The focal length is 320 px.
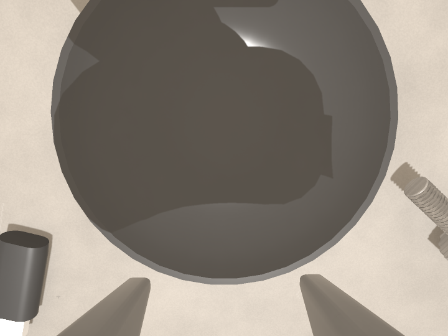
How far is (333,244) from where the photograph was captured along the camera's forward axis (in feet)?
0.448

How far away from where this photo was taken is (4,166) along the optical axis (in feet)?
0.517

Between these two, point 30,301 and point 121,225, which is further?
point 30,301

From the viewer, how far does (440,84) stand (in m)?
0.152

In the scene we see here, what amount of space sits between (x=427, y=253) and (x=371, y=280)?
1.29 inches

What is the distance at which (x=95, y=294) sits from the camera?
174 millimetres

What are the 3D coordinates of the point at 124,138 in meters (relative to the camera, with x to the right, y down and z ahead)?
(-0.045, -0.013, 0.147)

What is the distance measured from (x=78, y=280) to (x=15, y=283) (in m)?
0.028

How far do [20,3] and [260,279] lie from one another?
0.160m

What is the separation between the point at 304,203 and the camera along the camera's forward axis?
15.1 cm

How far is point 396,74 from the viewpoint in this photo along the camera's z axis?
0.151 m

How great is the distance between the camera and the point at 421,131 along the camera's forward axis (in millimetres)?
157

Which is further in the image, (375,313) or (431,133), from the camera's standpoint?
(375,313)

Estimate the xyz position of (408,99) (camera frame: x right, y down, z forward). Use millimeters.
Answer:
(88, -32, 154)

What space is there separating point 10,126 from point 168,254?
9.7cm

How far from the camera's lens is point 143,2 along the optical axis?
12.5cm
